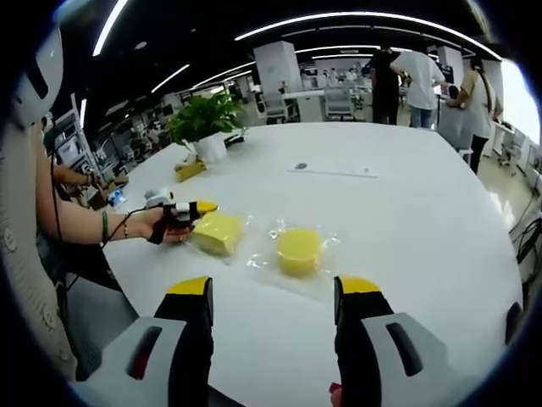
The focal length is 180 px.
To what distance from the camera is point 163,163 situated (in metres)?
1.112

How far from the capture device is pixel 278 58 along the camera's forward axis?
3.970 meters

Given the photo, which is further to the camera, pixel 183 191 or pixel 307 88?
pixel 307 88

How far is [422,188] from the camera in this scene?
1.177 feet

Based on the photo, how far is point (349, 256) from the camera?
0.283 meters

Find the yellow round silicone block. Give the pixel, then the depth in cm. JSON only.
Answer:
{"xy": [299, 250], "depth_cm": 27.7}

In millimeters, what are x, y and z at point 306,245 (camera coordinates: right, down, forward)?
(55, 73, 281)

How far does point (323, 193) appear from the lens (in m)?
0.441

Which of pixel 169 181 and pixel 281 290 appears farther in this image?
pixel 169 181

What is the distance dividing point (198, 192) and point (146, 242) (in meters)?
0.254

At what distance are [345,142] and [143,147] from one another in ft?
19.691

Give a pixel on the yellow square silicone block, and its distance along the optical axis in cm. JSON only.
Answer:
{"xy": [218, 233], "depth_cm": 34.9}

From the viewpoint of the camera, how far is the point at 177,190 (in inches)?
25.89

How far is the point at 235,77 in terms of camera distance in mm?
4571

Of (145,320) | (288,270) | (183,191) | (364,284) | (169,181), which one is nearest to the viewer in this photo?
(145,320)

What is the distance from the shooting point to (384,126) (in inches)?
30.75

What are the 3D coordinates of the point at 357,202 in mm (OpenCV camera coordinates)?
(200, 4, 385)

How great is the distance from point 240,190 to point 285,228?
22.5 centimetres

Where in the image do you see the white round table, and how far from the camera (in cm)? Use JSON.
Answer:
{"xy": [406, 212], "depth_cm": 31.8}

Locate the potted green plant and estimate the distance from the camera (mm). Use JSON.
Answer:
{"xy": [206, 121], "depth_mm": 667}

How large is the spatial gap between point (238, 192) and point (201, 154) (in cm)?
35.9
